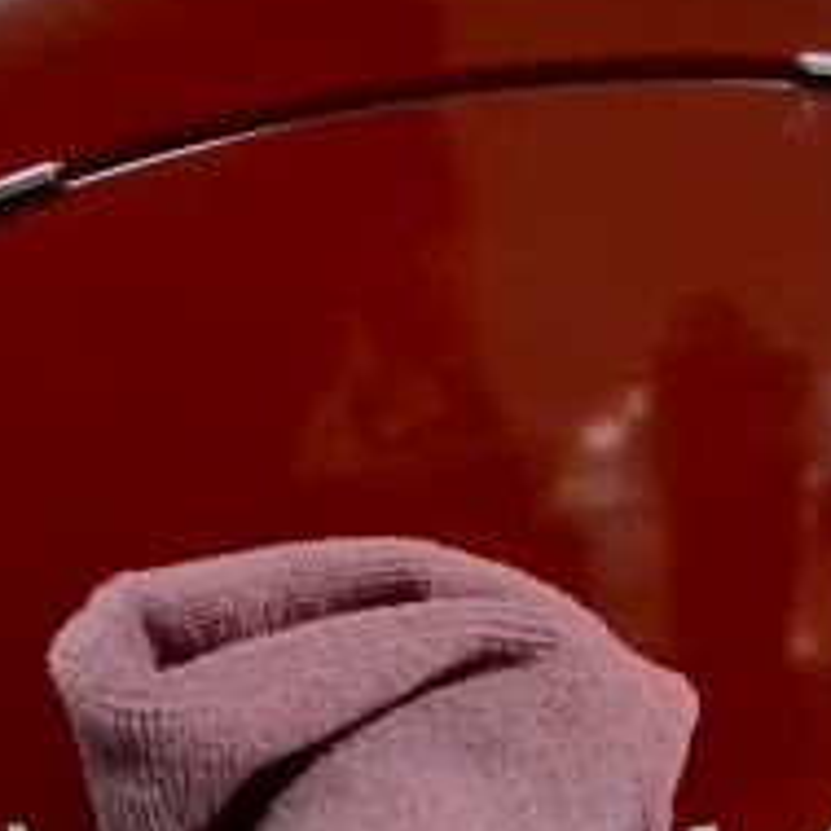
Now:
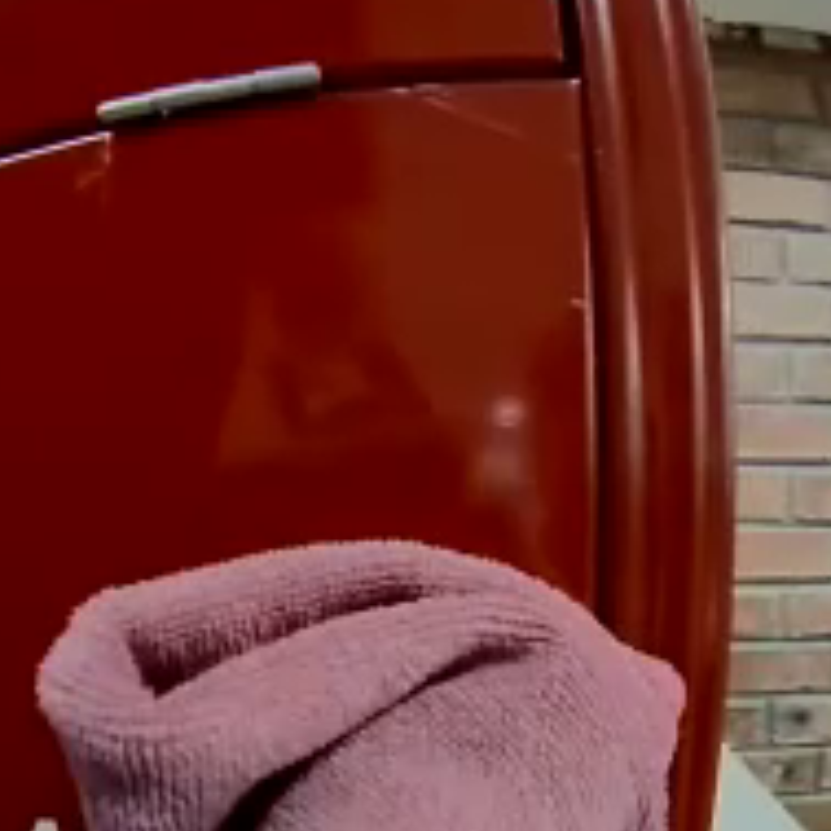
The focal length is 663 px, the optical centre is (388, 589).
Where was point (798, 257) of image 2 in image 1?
out of view
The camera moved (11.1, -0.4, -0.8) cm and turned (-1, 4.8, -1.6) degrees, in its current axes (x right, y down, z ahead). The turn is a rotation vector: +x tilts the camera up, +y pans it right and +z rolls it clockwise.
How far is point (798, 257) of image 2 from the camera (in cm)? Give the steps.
Same point in image 1: out of view, so can't triangulate
Depth by eye ≈ 53.8 cm
